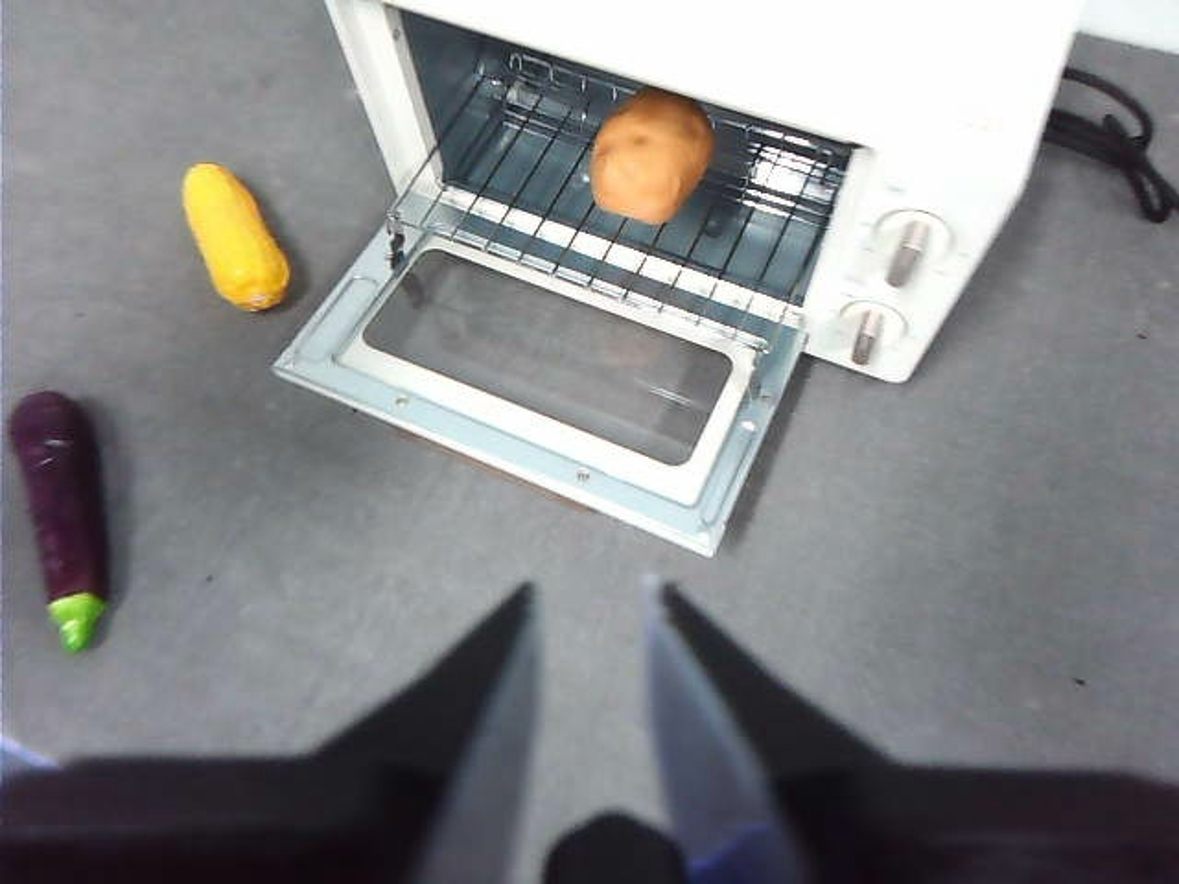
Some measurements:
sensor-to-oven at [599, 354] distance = 56.5 cm
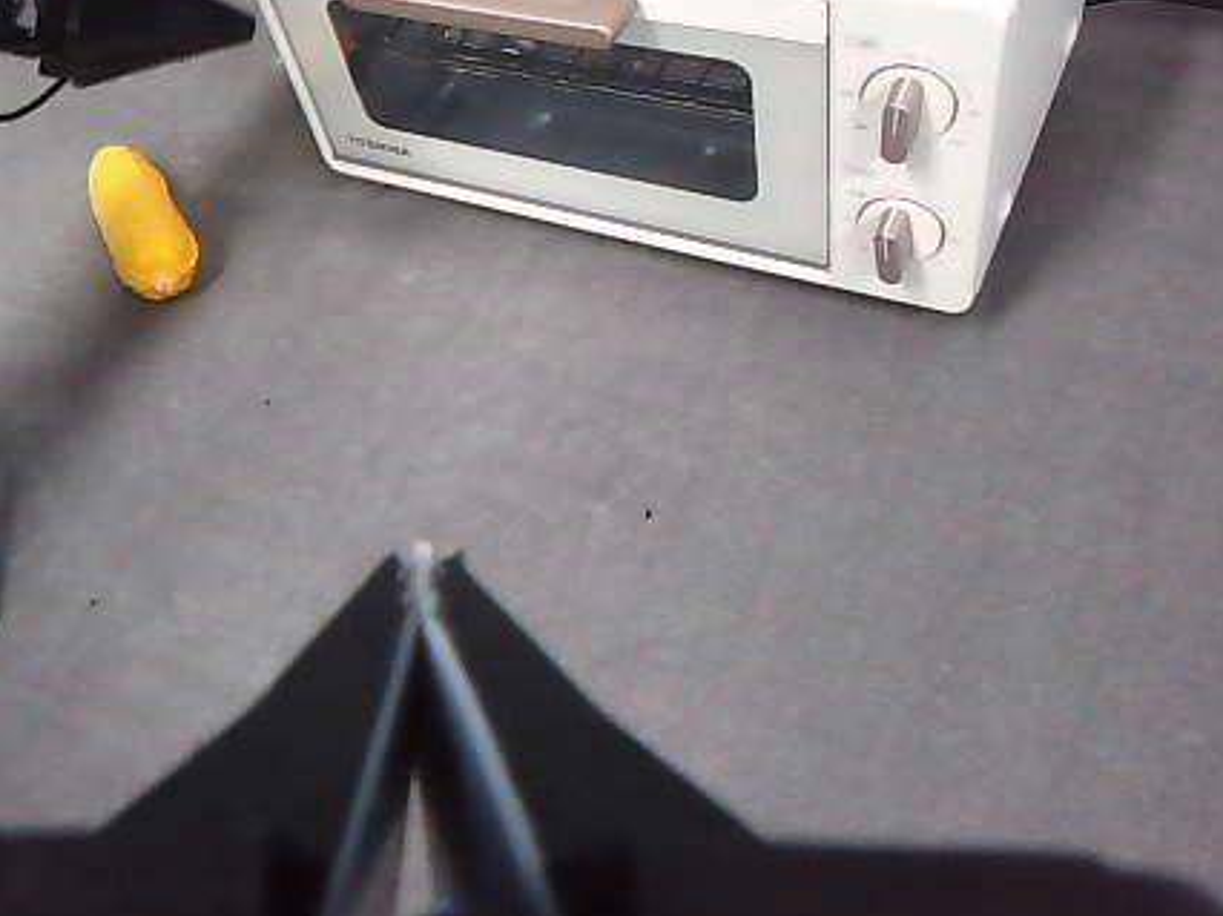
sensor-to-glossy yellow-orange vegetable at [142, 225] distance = 74.5 cm
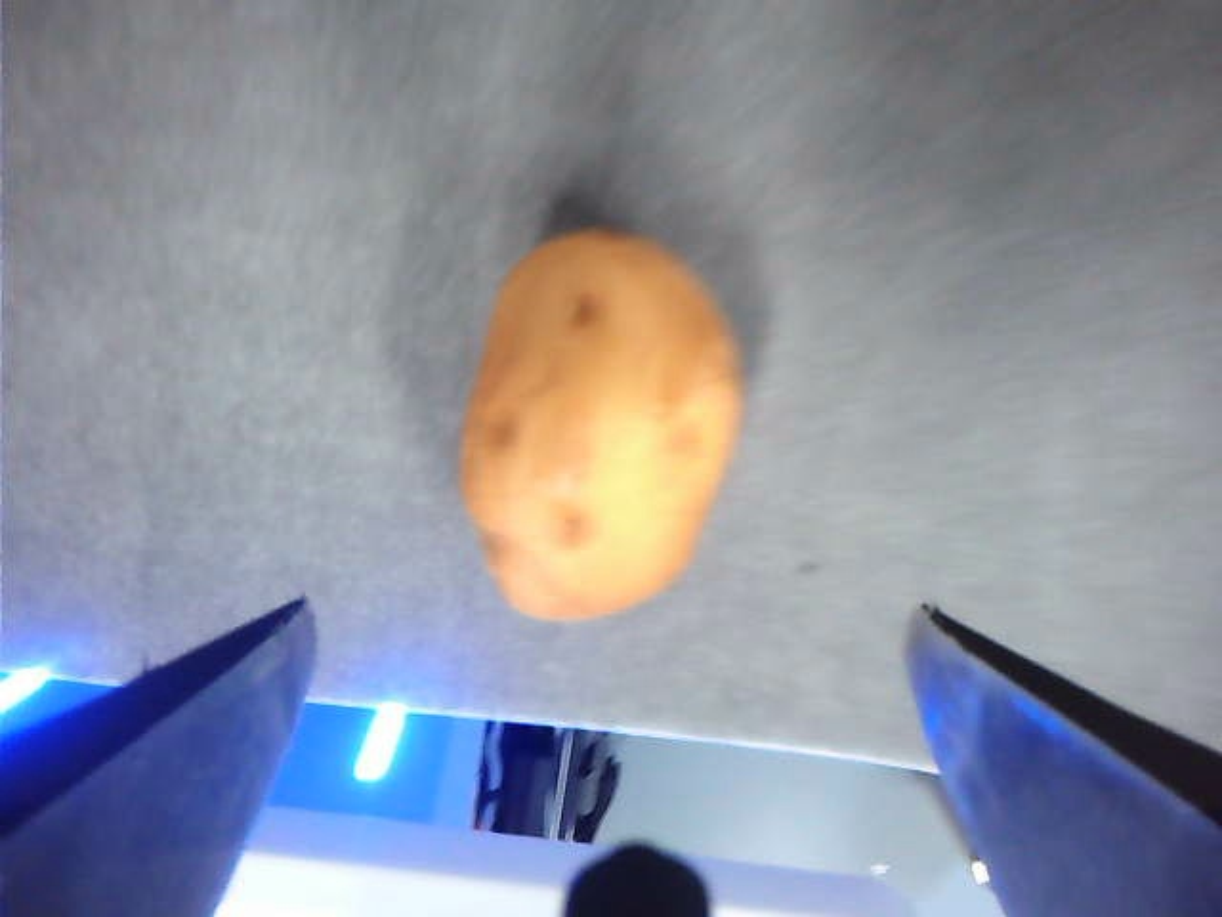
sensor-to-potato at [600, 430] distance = 19.1 cm
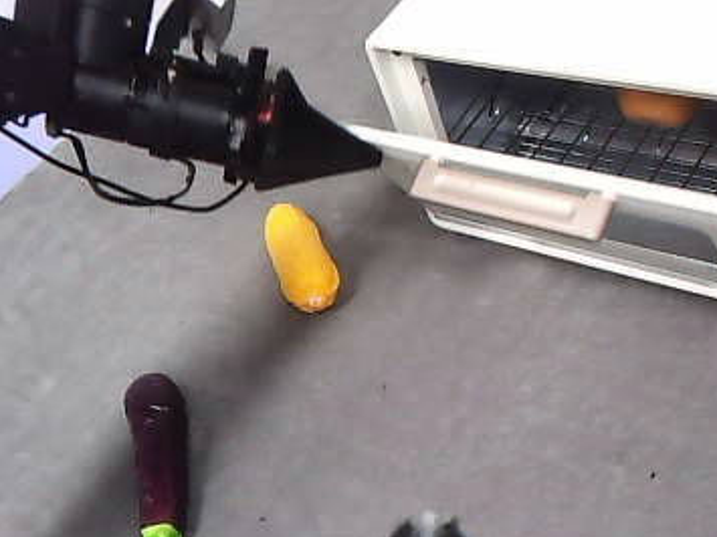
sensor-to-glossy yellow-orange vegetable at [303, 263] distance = 74.9 cm
